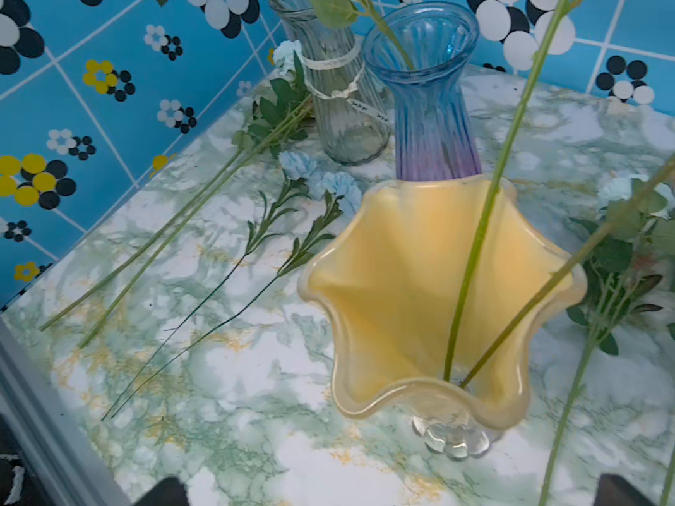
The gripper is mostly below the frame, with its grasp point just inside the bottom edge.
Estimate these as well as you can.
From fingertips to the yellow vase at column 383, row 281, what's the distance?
7.4 in.
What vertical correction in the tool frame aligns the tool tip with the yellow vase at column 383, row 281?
Down by 1.9 in.
